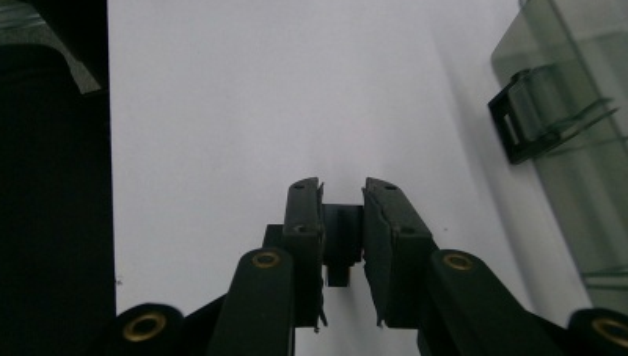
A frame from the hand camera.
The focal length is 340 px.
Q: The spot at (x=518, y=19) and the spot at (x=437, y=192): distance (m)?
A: Looks like 0.068 metres.
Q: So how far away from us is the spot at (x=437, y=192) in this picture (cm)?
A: About 13.7 centimetres from the camera.
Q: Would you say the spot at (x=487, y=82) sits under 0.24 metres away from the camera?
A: Yep.
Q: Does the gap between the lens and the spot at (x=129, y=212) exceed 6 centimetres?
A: Yep.
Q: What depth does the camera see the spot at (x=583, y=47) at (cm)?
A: It's about 14.9 centimetres away.
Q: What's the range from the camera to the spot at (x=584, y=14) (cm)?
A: About 15.5 centimetres.
